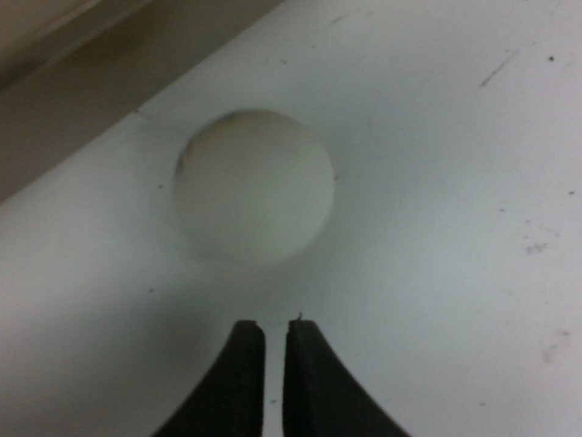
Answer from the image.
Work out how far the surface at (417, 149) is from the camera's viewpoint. about 0.171 meters
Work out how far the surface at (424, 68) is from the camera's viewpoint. about 0.182 meters
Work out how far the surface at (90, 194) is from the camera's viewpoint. about 0.144 meters
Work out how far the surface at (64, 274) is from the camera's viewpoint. about 0.135 meters
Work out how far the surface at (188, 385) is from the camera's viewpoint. about 0.132 meters
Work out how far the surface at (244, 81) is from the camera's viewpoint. about 0.167 meters
